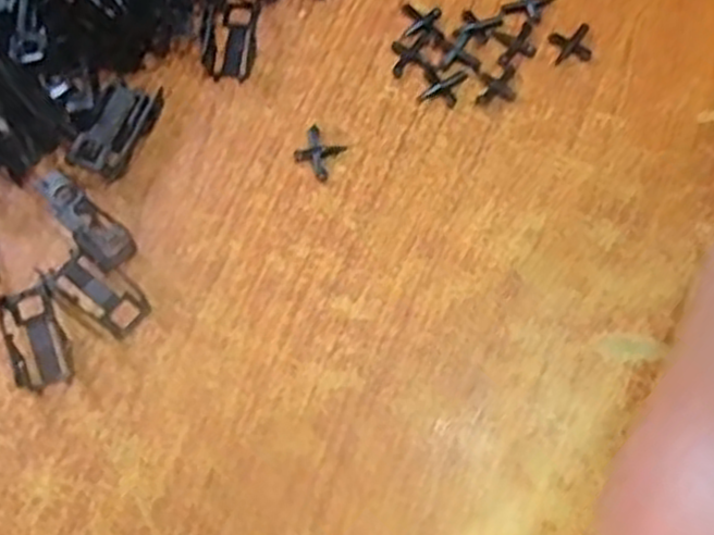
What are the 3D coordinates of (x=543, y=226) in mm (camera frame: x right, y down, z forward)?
(70, -15, 319)

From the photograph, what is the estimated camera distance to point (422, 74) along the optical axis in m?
0.349

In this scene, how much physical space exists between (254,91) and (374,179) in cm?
6.5

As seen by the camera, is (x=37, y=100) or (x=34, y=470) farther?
(x=37, y=100)

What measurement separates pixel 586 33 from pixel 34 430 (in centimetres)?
26.5

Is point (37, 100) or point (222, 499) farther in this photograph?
point (37, 100)

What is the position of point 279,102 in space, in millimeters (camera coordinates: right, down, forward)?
(-32, -67, 345)

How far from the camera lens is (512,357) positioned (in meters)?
0.297

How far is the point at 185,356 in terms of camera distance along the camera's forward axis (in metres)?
0.300

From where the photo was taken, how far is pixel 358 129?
1.113ft

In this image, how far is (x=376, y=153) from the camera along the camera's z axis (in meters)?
0.334

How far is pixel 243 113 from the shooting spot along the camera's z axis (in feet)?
1.128

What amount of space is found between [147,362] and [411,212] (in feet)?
0.368

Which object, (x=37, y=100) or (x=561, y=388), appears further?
(x=37, y=100)

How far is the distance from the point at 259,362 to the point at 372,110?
0.115 m

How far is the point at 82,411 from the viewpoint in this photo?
29.2 cm

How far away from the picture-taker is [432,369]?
295 millimetres

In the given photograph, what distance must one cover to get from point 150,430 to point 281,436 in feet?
0.147

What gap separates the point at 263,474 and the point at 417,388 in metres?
0.060

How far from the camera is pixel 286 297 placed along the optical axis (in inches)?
12.17

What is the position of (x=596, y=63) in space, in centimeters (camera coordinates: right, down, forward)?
(9.8, -8.4, 35.0)
